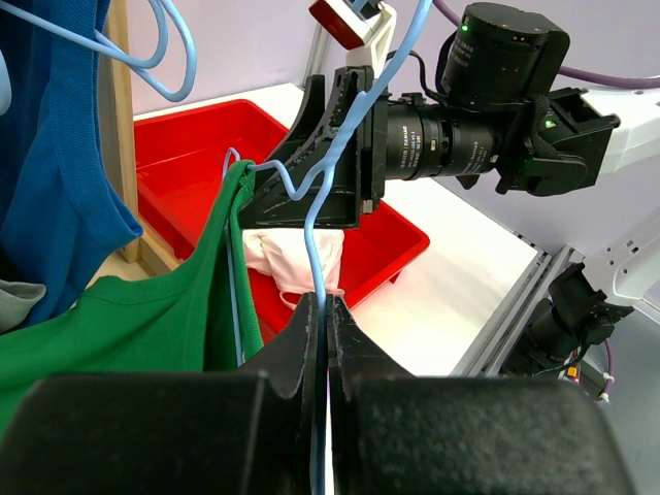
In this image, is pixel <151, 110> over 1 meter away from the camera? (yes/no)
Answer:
No
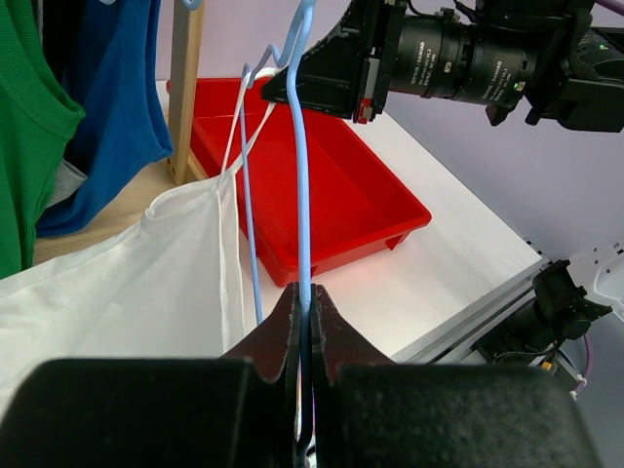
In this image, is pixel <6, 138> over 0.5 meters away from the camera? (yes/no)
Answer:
No
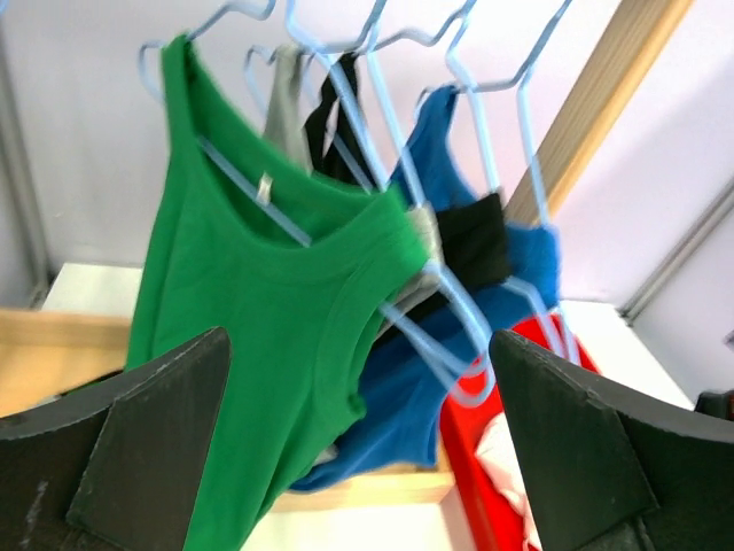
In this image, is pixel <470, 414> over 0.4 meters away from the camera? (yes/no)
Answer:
Yes
